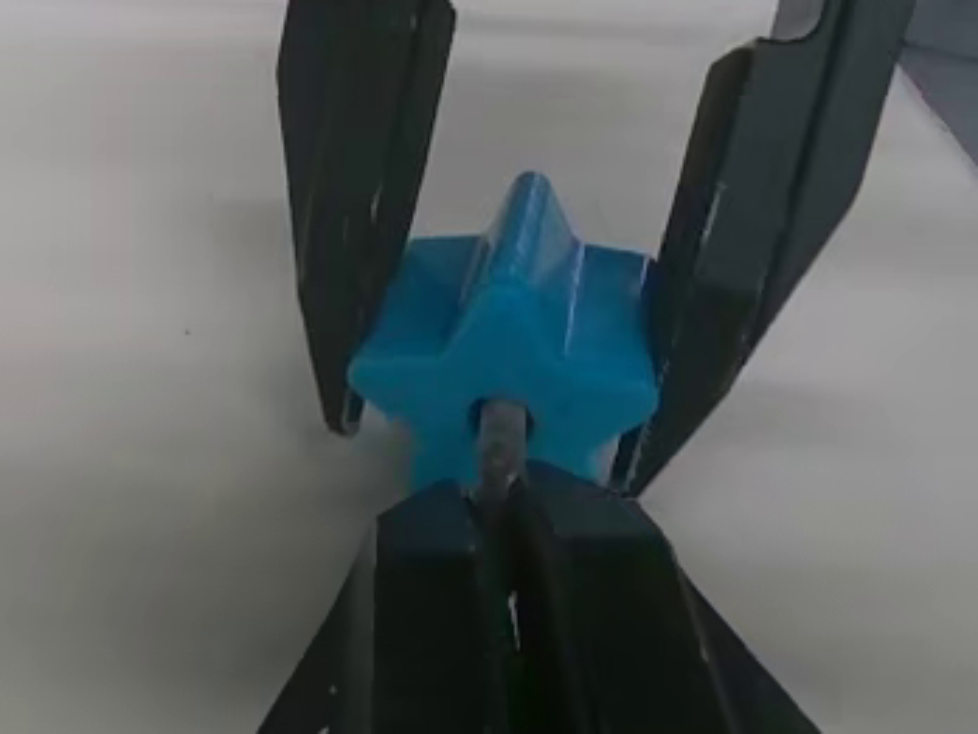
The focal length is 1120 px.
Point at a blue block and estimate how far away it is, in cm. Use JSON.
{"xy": [521, 313], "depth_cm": 11.4}
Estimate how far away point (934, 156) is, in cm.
21.5
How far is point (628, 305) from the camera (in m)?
0.128
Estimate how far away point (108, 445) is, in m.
0.140
